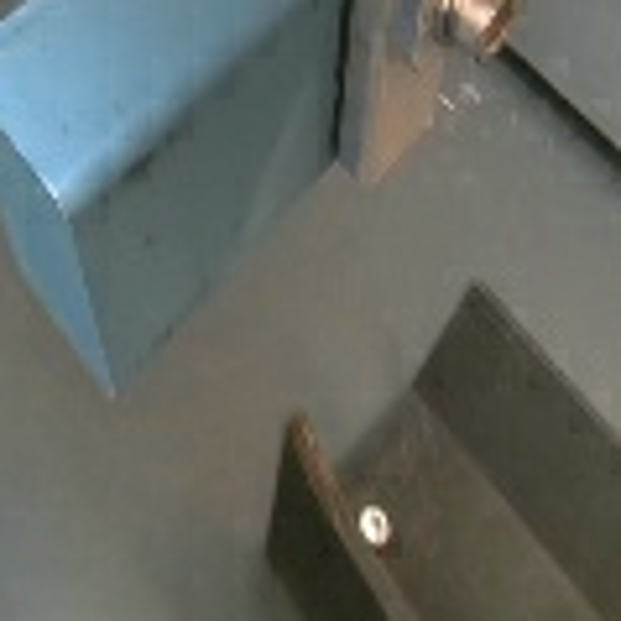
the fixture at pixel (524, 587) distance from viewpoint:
296 mm.
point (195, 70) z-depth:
105 mm.
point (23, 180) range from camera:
104 mm.
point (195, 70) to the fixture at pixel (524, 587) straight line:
231 mm.
